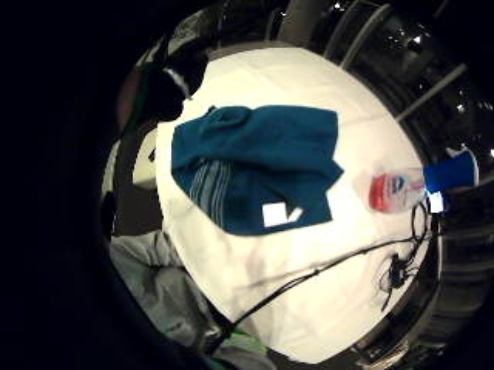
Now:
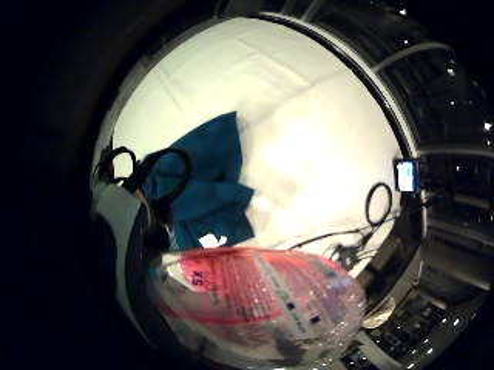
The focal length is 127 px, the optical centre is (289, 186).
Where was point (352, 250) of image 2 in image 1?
[402, 264]
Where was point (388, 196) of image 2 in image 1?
[424, 216]
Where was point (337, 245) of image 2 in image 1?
[393, 255]
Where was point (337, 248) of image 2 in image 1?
[393, 259]
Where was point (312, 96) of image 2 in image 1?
[374, 124]
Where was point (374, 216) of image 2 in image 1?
[416, 231]
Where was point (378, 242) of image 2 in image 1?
[419, 262]
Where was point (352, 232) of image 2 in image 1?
[404, 240]
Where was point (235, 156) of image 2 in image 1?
[333, 142]
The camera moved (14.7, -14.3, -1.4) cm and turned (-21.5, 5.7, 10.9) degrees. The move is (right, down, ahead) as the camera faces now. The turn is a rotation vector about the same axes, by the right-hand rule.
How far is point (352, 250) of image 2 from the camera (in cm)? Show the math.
Same point in image 1: (402, 264)
Lens distortion: too large to triangulate
Estimated depth: about 33.3 cm
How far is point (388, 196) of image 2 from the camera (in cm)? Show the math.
Same point in image 1: (424, 216)
Lens distortion: too large to triangulate
Estimated depth: about 36.3 cm
